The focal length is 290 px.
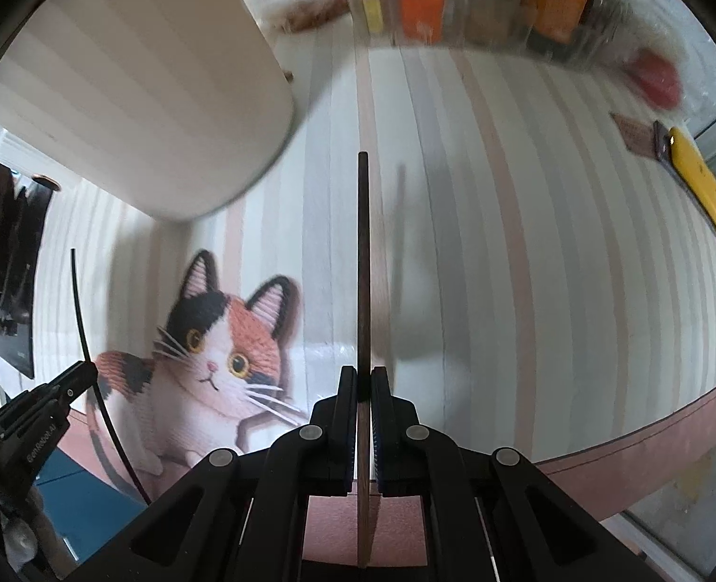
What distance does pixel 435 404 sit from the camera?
0.484 ft

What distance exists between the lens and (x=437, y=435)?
0.073 metres

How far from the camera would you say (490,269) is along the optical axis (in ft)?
0.499

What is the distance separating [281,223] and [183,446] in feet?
0.581

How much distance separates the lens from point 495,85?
16.8cm

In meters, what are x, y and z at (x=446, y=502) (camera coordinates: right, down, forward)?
(0.019, 0.045, 0.049)

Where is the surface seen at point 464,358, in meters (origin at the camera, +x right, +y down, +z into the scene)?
(0.057, 0.037, 0.148)

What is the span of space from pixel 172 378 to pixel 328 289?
0.134 metres

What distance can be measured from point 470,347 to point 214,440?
0.175 m

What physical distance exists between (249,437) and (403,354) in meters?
0.111

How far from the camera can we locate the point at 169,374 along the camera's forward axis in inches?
6.87

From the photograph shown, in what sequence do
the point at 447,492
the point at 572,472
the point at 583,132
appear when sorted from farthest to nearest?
1. the point at 583,132
2. the point at 572,472
3. the point at 447,492

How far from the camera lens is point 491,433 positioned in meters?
0.139

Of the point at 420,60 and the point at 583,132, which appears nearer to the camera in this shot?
the point at 583,132

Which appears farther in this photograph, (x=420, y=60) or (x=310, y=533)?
(x=420, y=60)

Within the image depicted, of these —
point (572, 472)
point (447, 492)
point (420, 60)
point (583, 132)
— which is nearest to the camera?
point (447, 492)

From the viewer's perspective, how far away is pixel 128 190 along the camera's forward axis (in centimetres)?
13.5

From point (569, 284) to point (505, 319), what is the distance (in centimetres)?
5.0

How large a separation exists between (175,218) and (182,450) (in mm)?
175

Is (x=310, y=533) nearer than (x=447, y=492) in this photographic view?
No

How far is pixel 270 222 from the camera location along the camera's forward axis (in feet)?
0.581

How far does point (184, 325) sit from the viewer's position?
0.178 m

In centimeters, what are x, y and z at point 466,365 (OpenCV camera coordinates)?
(5.9, 4.0, 14.7)
